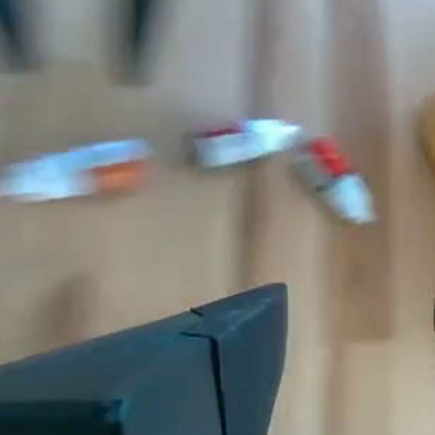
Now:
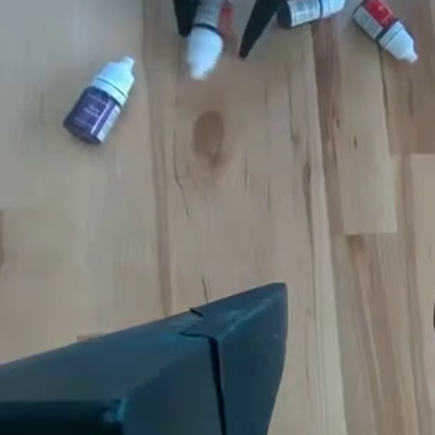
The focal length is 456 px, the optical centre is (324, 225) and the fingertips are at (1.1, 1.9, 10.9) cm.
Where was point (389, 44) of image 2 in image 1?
[332, 201]
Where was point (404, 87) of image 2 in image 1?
[349, 255]
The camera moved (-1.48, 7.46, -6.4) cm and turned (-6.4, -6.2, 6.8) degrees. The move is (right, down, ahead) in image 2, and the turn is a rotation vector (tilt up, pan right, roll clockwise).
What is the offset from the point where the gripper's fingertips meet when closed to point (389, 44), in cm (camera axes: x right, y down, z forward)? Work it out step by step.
In image 1: (332, 201)
Lens distortion: small
With the camera's turn undone = (332, 201) rotated by (6.4, 6.2, -6.8) degrees = (376, 145)
Disparity in y = 145 - 44 = 101 px
Pixels from centre = 145 - 225 = -80 px
Depth = (focal length * move down - pixels from centre * move ahead) / disparity = (456 * 7.46 - (-80) * (-6.4)) / 101 = (3401.76 - 512) / 101 = 2889.76 / 101 = 28.6 cm
Right of the camera = (x - centre x) * depth / focal length = (389 - 324) * 28.6 / 456 = 4.1 cm
Down from the camera = (y - centre y) * depth / focal length = (44 - 225) * 28.6 / 456 = -11.4 cm
From the fingertips = (right, down, depth) - fingertips = (4.1, -11.4, 28.6) - (1.1, 1.9, 10.9) = (3.0, -13.3, 17.7) cm
Is that point where the fingertips would close? no
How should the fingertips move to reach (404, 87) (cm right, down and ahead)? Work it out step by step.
In image 1: (349, 255)
Lens distortion: small
With the camera's turn undone = (349, 255) rotated by (6.4, 6.2, -6.8) degrees = (399, 198)
Disparity in y = 198 - 87 = 111 px
Pixels from centre = 198 - 225 = -27 px
Depth = (focal length * move down - pixels from centre * move ahead) / disparity = (456 * 7.46 - (-27) * (-6.4)) / 111 = (3401.76 - 172.8) / 111 = 3228.96 / 111 = 29.1 cm
Right of the camera = (x - centre x) * depth / focal length = (404 - 324) * 29.1 / 456 = 5.1 cm
Down from the camera = (y - centre y) * depth / focal length = (87 - 225) * 29.1 / 456 = -8.8 cm
From the fingertips = (right, down, depth) - fingertips = (5.1, -8.8, 29.1) - (1.1, 1.9, 10.9) = (4.0, -10.7, 18.2) cm
Is that point where the fingertips would close? no
